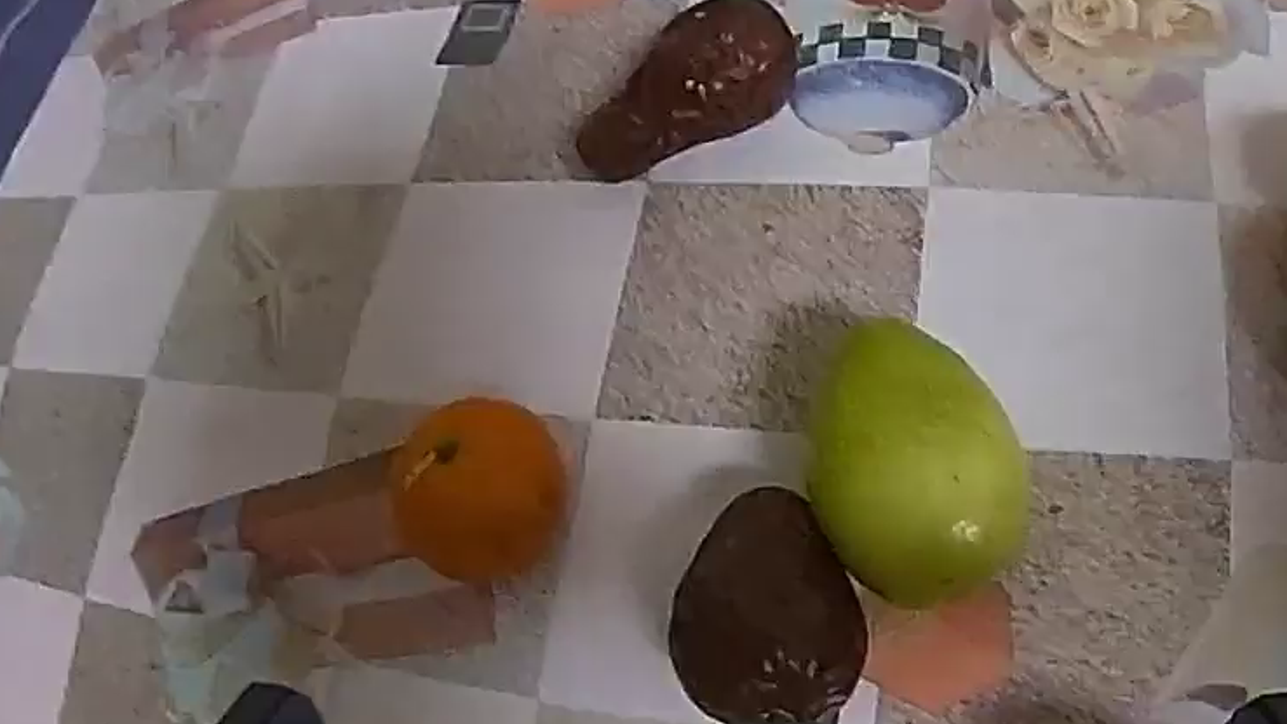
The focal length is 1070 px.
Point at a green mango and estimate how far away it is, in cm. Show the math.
Position in the image: (913, 441)
Edge pixels: (846, 336), (973, 589)
Size in pixels = √((973 − 846)² + (589 − 336)²) = 283 px
Actual size ≈ 5.0 cm
Distance = focal length × actual size / size in pixels = 1070 × 5.0 / 283 = 18.9 cm
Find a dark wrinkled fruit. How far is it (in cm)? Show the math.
Position in the image: (709, 79)
Edge pixels: (575, 139), (789, 32)
Size in pixels = √((789 − 575)² + (139 − 32)²) = 239 px
Actual size ≈ 5.5 cm
Distance = focal length × actual size / size in pixels = 1070 × 5.5 / 239 = 24.6 cm
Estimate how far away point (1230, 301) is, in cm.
21.2
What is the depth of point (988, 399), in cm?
18.4
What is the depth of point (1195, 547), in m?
0.19
